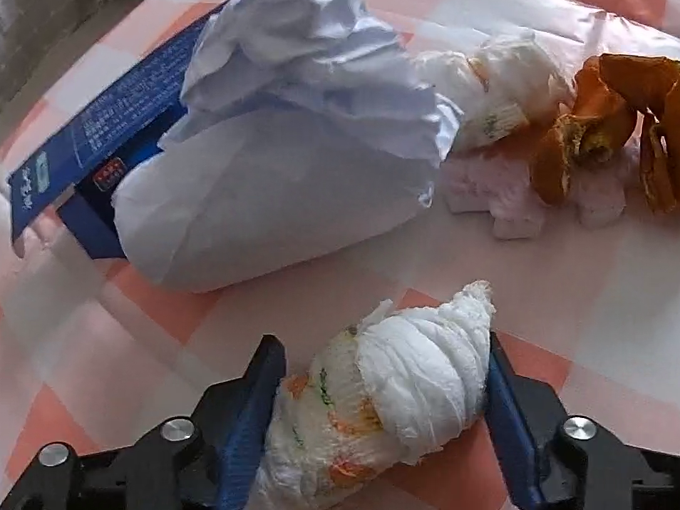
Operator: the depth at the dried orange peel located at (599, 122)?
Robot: 4.9 inches
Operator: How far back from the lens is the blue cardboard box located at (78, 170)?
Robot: 5.6 inches
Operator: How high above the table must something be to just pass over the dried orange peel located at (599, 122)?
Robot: 1.2 inches
